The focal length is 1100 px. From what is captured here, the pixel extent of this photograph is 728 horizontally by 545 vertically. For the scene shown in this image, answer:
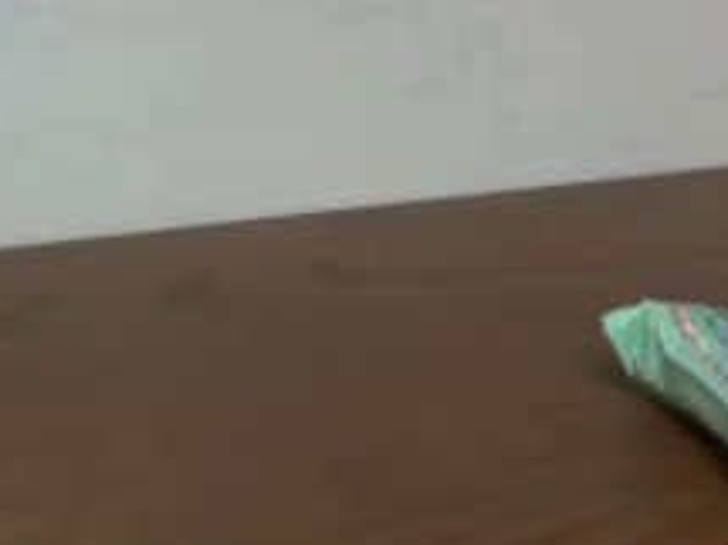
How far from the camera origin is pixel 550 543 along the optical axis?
14.91 inches

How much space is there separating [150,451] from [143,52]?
24.1cm

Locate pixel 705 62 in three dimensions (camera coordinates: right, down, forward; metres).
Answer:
(0.189, -0.116, 0.673)

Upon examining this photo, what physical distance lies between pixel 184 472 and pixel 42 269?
0.20 meters

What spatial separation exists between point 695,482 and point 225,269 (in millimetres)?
258

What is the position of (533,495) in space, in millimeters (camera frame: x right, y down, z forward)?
(59, 81, 402)

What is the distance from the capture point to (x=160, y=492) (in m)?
0.40

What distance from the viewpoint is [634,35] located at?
652mm

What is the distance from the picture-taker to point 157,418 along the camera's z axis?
44.1 cm

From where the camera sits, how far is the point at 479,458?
16.66 inches

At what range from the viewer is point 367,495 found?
15.68 inches

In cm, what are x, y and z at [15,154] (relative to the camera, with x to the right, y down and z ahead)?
(-18.6, -6.3, 57.2)

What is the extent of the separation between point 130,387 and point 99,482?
0.224 feet

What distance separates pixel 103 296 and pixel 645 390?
0.26 meters

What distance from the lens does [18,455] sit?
0.41m

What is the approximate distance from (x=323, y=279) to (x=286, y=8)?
0.473 feet

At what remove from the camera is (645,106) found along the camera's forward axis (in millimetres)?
674

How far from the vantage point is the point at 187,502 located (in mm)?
390
